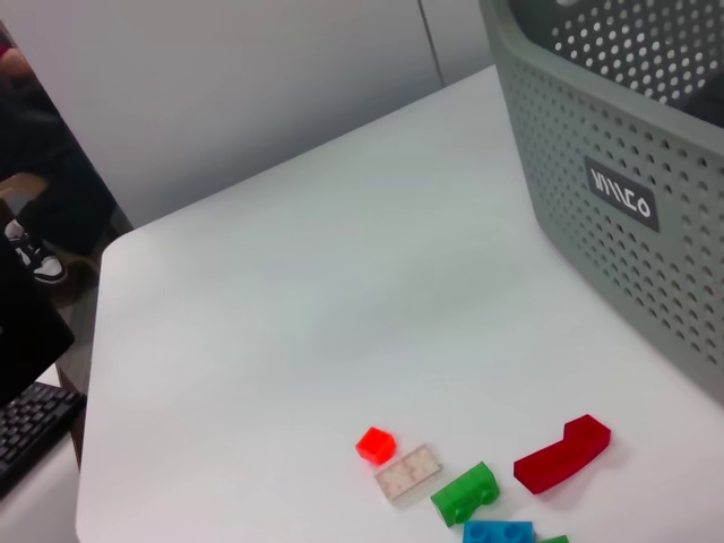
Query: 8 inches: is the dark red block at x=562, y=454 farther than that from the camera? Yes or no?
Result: yes
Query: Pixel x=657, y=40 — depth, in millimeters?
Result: 473 millimeters
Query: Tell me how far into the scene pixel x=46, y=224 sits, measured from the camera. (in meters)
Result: 2.138 meters
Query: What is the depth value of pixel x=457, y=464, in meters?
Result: 0.356 meters
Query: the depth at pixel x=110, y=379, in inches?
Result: 20.7 inches
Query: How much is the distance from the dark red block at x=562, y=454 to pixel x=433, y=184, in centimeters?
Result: 30.4 centimeters
